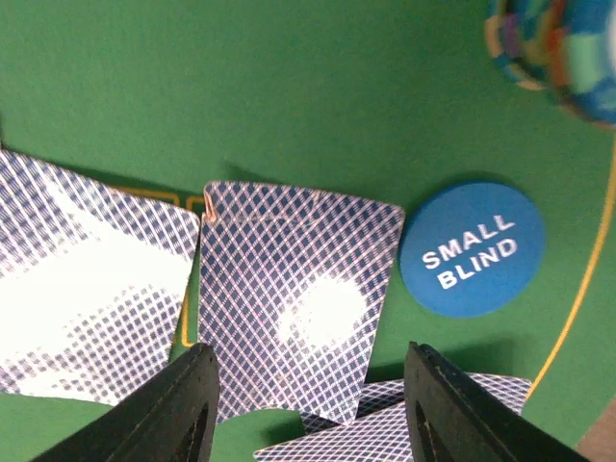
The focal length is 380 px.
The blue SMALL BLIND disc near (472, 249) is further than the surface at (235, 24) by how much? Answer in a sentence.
Seen from the camera, the blue SMALL BLIND disc near (472, 249) lies further off than the surface at (235, 24) by about 2.3cm.
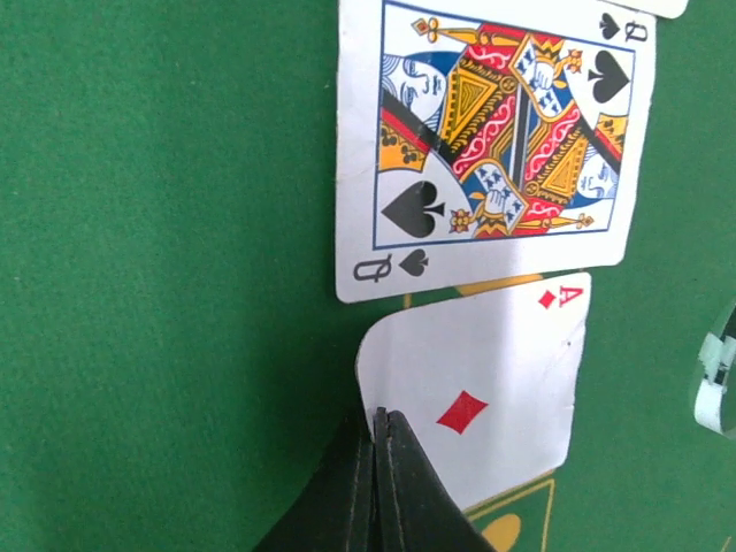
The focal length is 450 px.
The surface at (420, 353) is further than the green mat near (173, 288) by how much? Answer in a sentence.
Seen from the camera, the surface at (420, 353) lies further off than the green mat near (173, 288) by about 2.5cm.
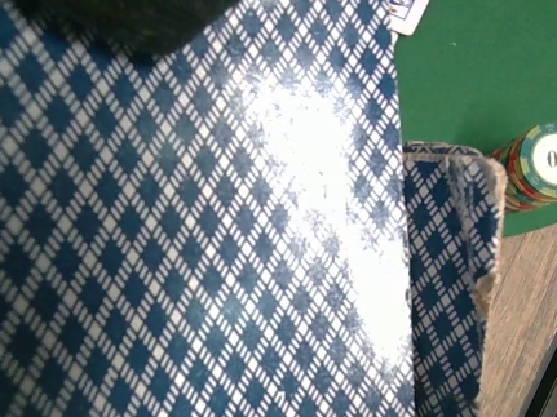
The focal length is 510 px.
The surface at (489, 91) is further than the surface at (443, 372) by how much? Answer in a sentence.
Seen from the camera, the surface at (489, 91) lies further off than the surface at (443, 372) by about 25.3cm.
